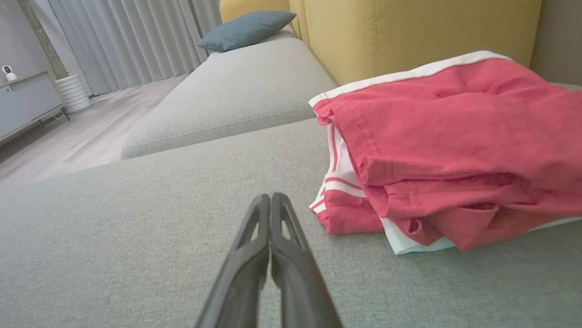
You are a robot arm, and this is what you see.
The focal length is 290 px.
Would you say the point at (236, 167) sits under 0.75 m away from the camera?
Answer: yep
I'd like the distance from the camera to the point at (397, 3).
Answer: approx. 0.502 m
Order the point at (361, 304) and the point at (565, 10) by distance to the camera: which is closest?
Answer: the point at (361, 304)
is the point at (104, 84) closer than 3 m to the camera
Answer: nope
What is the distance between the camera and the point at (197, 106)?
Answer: approx. 0.717 m
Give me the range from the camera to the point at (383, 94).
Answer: approx. 0.256 m
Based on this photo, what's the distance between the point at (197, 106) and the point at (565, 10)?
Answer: approx. 0.713 m
